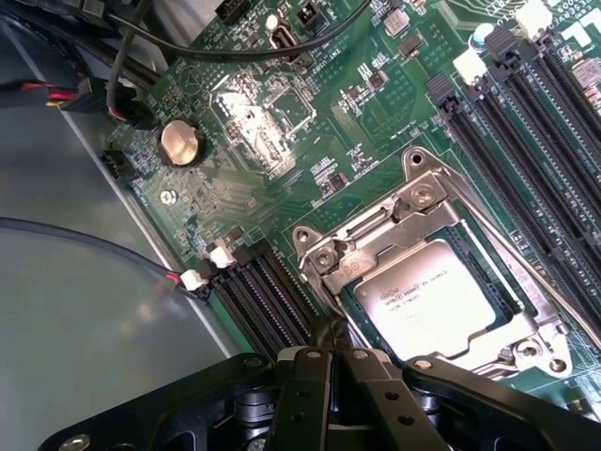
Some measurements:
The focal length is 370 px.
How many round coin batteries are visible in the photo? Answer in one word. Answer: One
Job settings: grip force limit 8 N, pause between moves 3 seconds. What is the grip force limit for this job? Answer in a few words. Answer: 8 N
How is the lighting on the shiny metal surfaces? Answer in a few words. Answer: Bright, with some glare
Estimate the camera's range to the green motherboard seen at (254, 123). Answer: 158 millimeters
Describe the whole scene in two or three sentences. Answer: A green circuit board sits inside a grey metal case, with a processor held in a metal frame and rows of dark slots on either side of it. A shiny round battery and several dark cables are toward the left. Black gripper parts reach in from the bottom edge.
